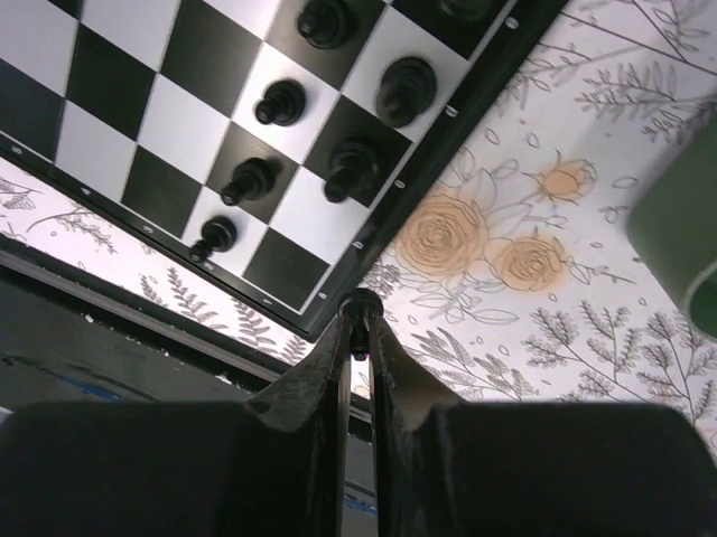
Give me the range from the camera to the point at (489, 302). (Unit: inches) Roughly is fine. About 8 in from the camera.
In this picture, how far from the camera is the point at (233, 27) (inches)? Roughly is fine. Depth: 6 in.
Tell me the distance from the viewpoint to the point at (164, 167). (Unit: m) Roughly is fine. I'd estimate 0.18 m.
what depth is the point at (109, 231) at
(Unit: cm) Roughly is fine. I'd say 22 cm.
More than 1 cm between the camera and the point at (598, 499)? yes
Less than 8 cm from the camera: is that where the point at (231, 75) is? no
